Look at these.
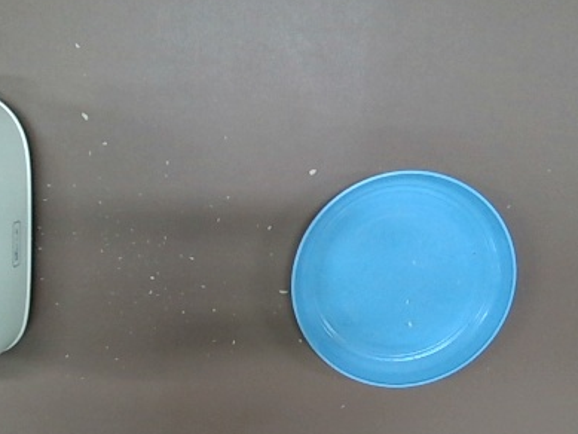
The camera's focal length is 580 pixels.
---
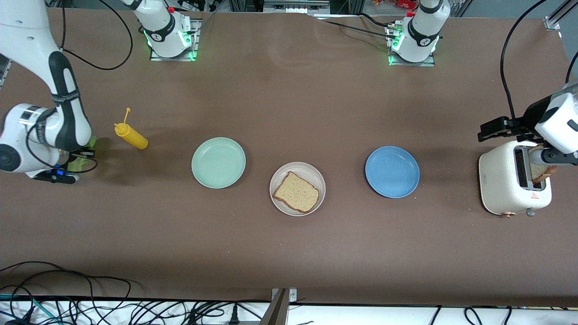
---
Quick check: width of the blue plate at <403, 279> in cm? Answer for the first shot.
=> 20.0cm.
